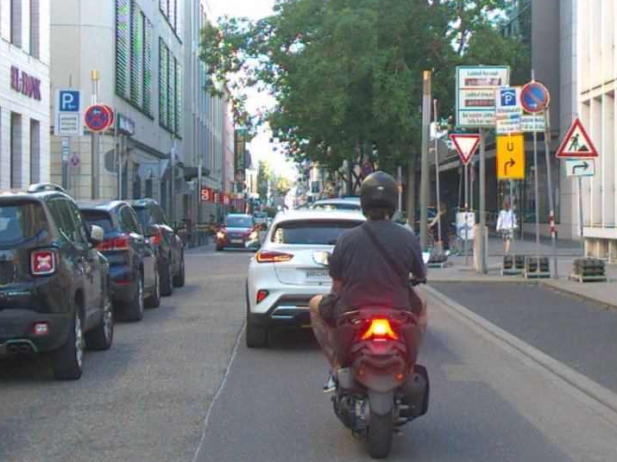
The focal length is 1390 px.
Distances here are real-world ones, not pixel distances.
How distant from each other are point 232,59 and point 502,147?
27.2m

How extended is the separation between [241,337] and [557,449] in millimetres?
8140

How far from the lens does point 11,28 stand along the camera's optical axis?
3215 centimetres

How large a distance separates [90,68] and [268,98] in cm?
692

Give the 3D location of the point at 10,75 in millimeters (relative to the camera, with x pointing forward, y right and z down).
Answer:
(32125, -6772, -3390)

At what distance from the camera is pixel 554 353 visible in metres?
14.9

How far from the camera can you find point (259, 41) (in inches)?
2118

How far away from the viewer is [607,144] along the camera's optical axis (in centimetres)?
3259

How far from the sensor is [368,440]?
8825 mm

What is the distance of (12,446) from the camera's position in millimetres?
9370

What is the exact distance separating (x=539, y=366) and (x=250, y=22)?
1554 inches

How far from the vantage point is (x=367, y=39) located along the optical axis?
4735 centimetres

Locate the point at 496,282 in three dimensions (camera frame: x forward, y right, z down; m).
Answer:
(27.60, 3.74, 0.98)

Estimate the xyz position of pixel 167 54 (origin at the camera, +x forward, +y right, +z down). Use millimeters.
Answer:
(74247, -7441, -8950)

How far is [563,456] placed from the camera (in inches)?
351

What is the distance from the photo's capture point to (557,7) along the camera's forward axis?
55.6 metres
